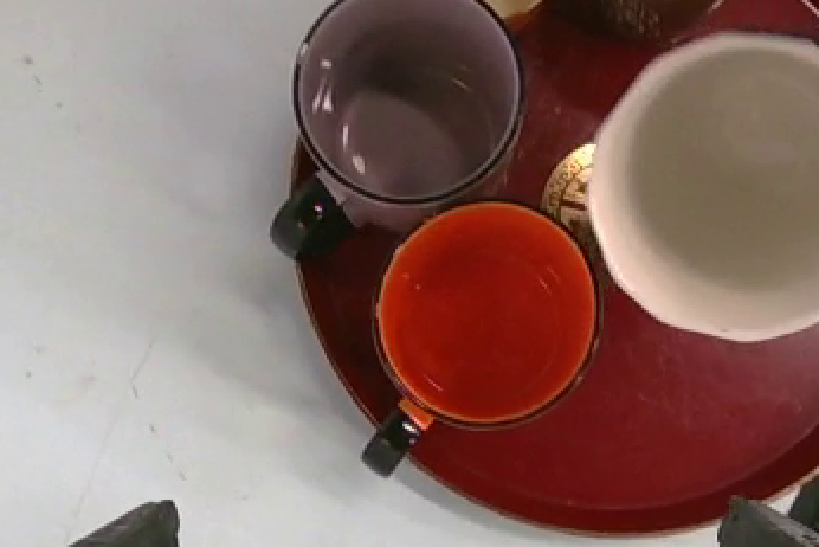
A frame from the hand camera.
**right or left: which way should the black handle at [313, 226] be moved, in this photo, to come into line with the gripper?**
right

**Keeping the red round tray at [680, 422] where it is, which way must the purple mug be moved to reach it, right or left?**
right

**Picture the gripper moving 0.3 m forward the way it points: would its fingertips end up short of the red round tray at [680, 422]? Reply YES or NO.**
NO

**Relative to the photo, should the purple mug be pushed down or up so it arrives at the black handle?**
down

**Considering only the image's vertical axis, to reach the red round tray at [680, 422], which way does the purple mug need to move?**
down

